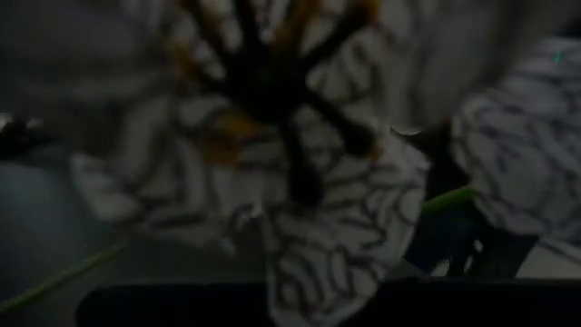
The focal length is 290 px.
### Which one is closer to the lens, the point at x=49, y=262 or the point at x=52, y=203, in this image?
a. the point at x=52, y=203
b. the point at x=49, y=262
b. the point at x=49, y=262

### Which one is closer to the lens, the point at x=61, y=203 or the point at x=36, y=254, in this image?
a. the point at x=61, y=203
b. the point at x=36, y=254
b. the point at x=36, y=254

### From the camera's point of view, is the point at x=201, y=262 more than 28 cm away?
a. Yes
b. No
a. Yes

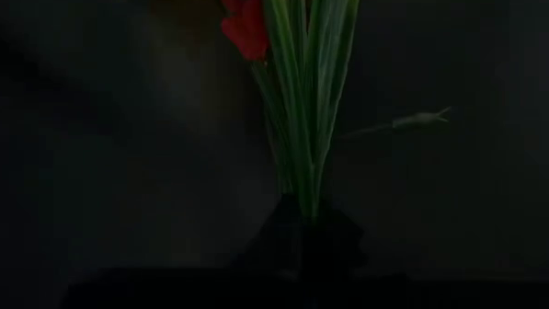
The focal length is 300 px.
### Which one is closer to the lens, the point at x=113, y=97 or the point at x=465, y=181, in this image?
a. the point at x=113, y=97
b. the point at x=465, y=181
b. the point at x=465, y=181

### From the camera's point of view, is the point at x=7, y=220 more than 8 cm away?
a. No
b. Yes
b. Yes

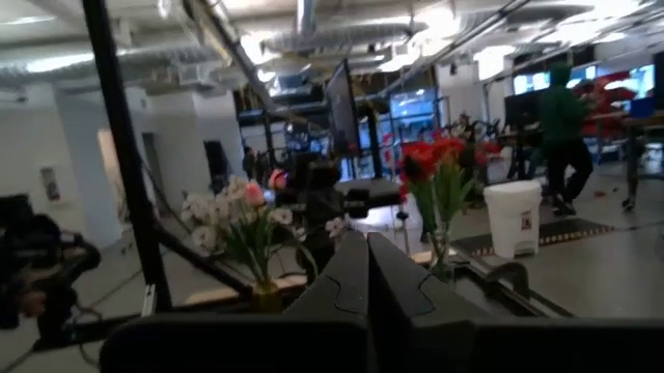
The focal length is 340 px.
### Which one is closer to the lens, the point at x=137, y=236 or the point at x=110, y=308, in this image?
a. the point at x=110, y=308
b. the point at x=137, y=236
b. the point at x=137, y=236

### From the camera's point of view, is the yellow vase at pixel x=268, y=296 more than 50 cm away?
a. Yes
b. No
a. Yes

